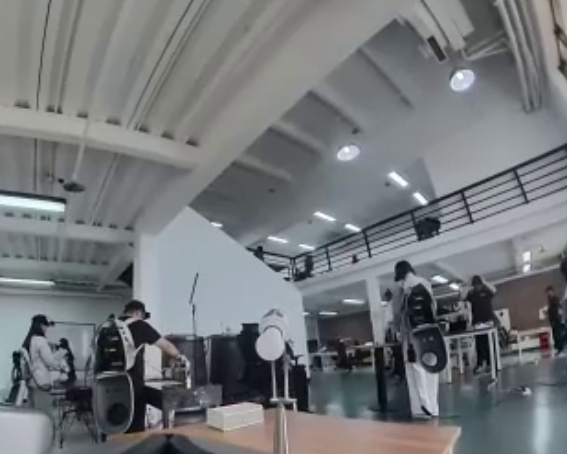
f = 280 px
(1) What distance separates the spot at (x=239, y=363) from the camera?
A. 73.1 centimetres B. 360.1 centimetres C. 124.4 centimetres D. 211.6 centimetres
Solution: B
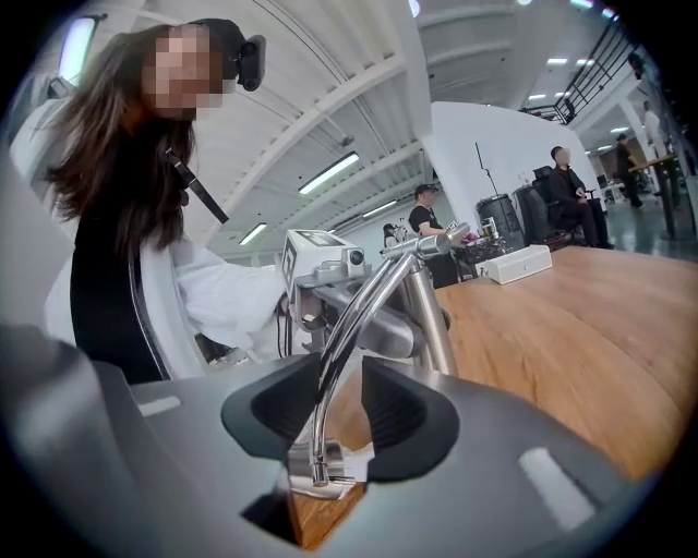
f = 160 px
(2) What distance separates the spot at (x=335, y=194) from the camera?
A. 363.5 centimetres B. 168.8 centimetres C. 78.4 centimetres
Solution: A
